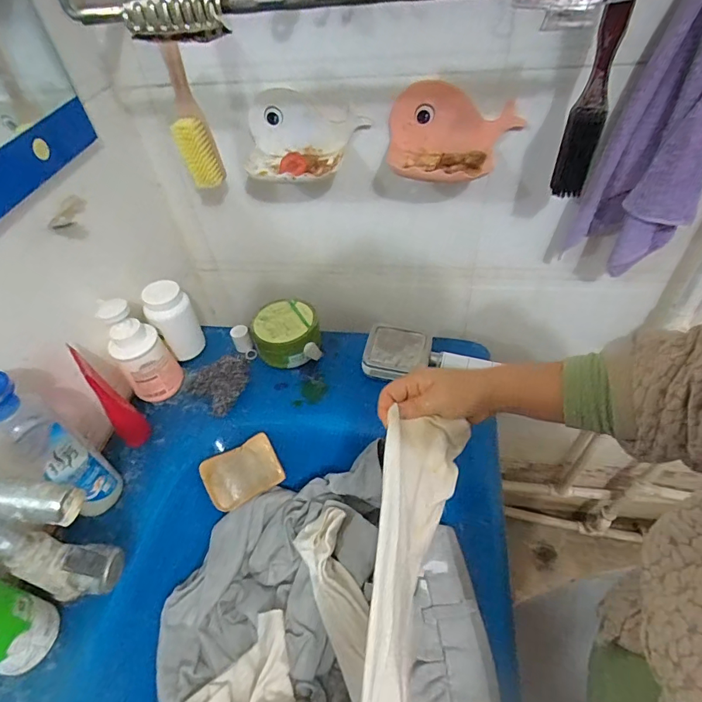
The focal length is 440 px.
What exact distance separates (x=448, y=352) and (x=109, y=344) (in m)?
0.454

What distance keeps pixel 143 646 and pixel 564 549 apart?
1073 millimetres

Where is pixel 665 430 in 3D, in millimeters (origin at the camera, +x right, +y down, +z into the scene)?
(258, 65, 363)

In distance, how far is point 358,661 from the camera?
1.448 ft

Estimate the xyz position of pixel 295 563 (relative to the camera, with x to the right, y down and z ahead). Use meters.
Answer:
(-0.068, 0.259, 0.539)

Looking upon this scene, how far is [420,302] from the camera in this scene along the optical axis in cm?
76.3

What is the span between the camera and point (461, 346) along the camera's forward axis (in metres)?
0.657

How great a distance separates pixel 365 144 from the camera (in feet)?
1.898

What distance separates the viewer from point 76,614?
47.7cm

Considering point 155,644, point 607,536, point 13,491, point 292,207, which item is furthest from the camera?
point 607,536

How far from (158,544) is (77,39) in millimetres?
609

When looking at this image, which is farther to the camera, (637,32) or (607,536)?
(607,536)

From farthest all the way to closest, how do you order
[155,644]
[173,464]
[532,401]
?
1. [173,464]
2. [155,644]
3. [532,401]

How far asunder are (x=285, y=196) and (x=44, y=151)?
295mm

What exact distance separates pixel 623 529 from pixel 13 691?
1285mm

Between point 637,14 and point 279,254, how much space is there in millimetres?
531

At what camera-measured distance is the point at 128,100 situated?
22.81 inches

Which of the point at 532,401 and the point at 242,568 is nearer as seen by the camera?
the point at 532,401

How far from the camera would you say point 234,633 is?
0.511 m

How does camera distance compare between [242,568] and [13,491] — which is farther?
[242,568]

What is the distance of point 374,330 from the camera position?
2.144 ft

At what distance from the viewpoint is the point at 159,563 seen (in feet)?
1.820

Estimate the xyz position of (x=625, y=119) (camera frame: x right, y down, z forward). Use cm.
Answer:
(30.1, -25.5, 48.6)
